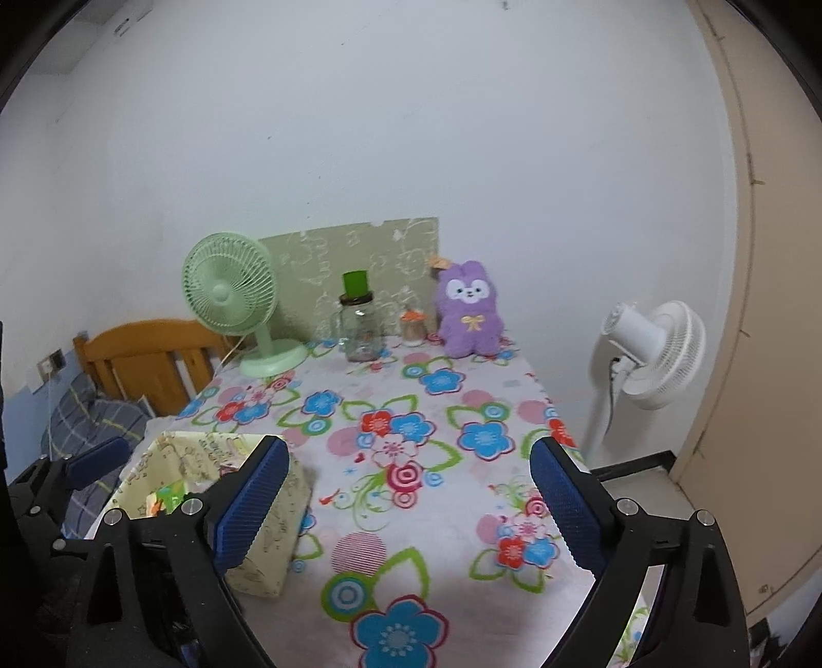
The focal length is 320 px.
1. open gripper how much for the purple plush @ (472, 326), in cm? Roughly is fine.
around 12cm
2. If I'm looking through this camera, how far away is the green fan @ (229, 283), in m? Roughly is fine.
around 0.51m
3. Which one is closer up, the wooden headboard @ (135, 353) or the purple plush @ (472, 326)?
the purple plush
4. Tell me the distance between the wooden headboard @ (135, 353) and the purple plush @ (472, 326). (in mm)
around 1096mm
